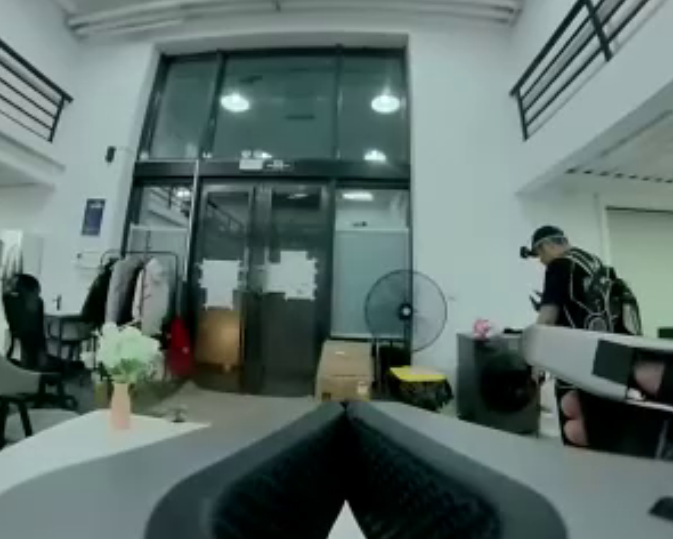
how far away is the point at (112, 71) from the camera in this shot
4.27 meters

How far does the point at (122, 318) lie from the point of view of this shot?
3.60 meters

Next, the distance between the point at (58, 243) and the point at (318, 330).
3.76 meters

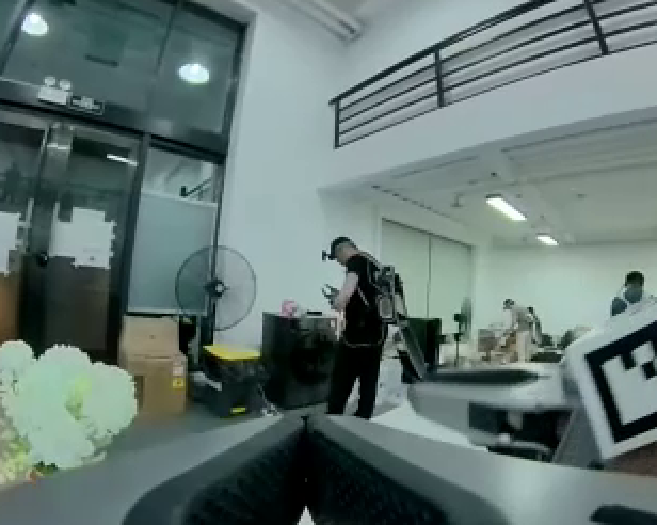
how far away is the point at (173, 171) from the camera in this shot
3.45 meters

How far does the point at (359, 71) lie from the point of view of this shot?
4.41 meters

Next, the distance between the point at (393, 65) and the point at (129, 191).
3.56 meters

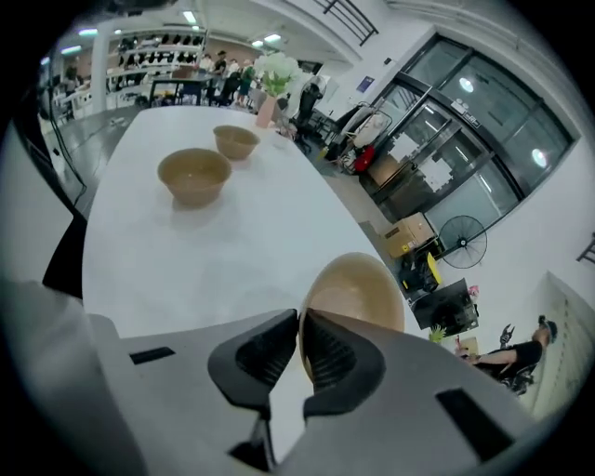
how far away is the point at (380, 160) from the camera in this shot
2.90 meters

How far does the point at (413, 157) lie from the point of view of this shot?
2.31 meters

Next, the distance between the point at (408, 170) and the point at (409, 224).
1.39 meters

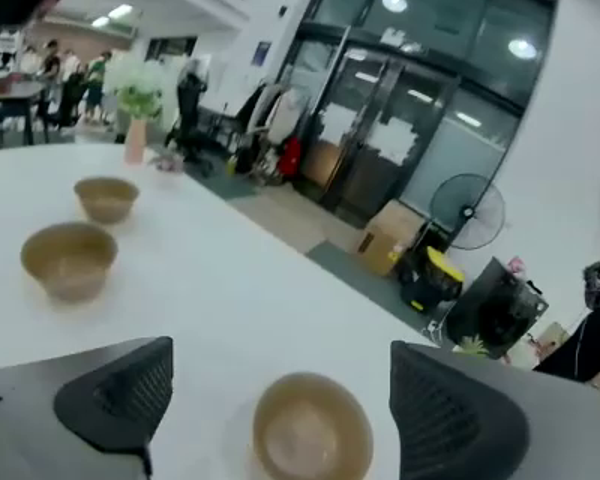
how far away is the point at (327, 108) from the camera in this shot
3.44 meters

How far does the point at (249, 153) lie from the point of view of this shot?
3.59 meters

Next, the distance between the point at (309, 29) and the point at (426, 273).
4.27 meters

